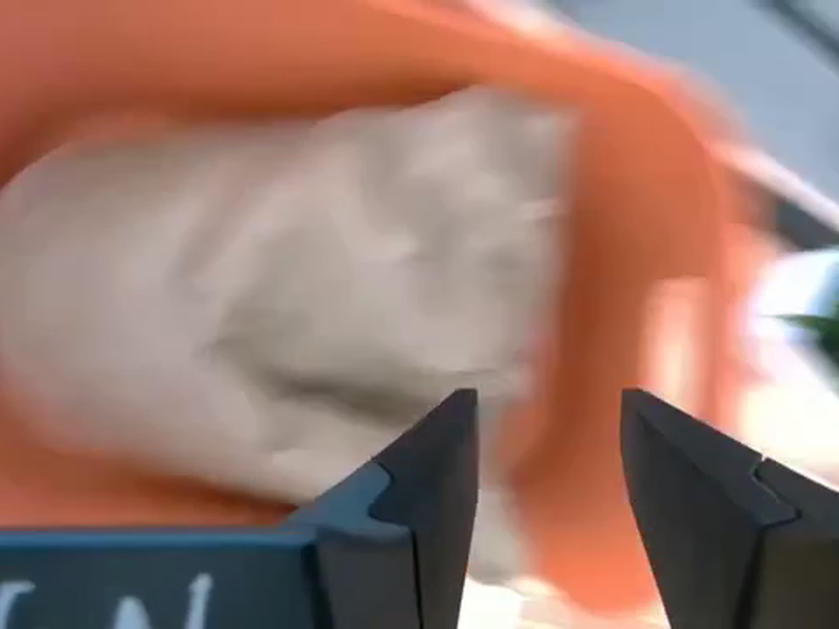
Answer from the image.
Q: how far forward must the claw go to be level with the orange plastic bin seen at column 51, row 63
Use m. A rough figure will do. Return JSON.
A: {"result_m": 0.12}
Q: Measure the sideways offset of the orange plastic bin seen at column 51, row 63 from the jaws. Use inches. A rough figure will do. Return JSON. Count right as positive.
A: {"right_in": -7}
